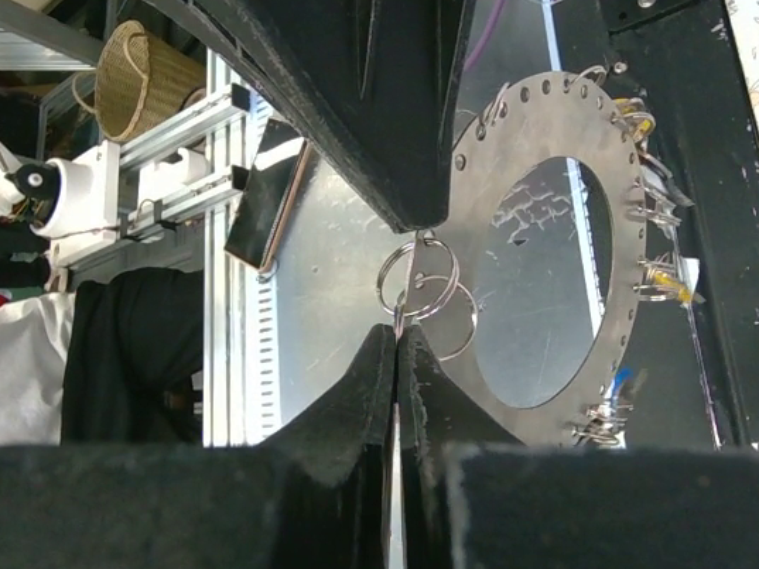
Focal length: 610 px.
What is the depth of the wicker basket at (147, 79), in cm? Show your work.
Actual span ≈ 34.8 cm
Opposite edges: (98, 122), (169, 47)
Span in pixels = √((169 - 98)² + (122 - 47)²) = 103 px
Distance = focal length · actual span / span in pixels = 610 · 34.8 / 103 = 206.1 cm
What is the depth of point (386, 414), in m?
0.089
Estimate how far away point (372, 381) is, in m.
0.100
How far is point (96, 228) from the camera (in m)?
0.832
